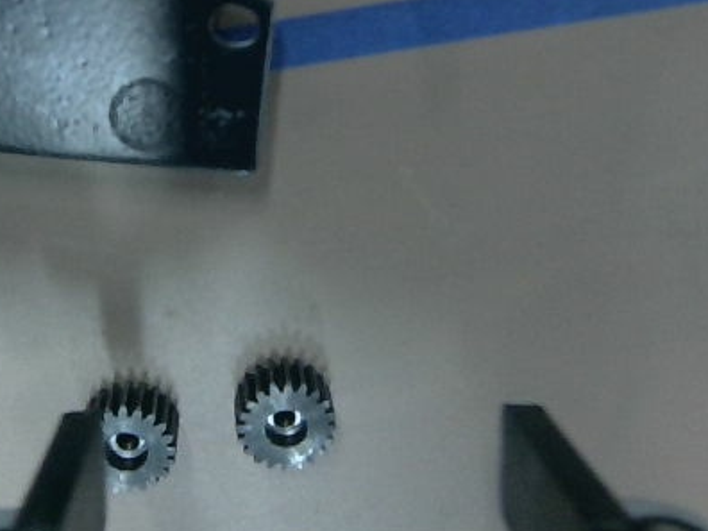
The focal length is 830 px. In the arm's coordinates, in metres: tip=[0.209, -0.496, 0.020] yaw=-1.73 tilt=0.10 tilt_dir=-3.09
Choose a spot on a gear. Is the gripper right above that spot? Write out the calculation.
Gear: pixel (285, 404)
Where the gripper would land: (290, 382)
Error right in the image: about -0.001 m
Error up in the image: about -0.005 m
Image right, in the arm's axes = (cos(yaw), sin(yaw)) = (cos(-1.73), sin(-1.73)) = (-0.159, -0.987)
Image up, in the arm's axes = (-sin(yaw), cos(yaw)) = (0.987, -0.159)
Move = error right * image right + error up * image up = -0.001 * (-0.159, -0.987) + (-0.005) * (0.987, -0.159) = (-0.005, 0.002) m
New position = tip + move = (0.209, -0.496) + (-0.005, 0.002) = (0.204, -0.494) m
Distance to move = sqrt((-0.005)^2 + 0.002^2) = 0.005 m
Lined up (within 0.02 m)? 0.005 < 0.02, so yes
